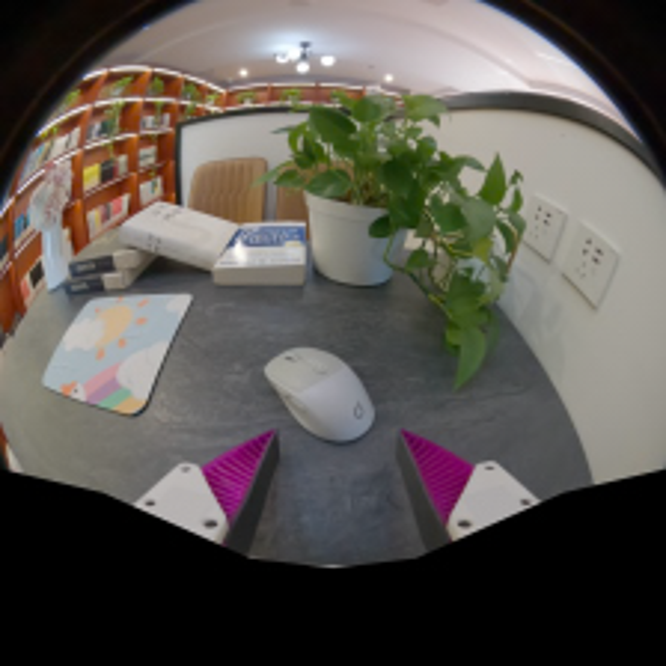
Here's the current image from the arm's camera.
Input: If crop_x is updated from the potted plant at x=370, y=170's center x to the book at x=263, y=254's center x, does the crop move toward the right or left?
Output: left
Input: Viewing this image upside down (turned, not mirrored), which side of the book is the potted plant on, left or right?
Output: left
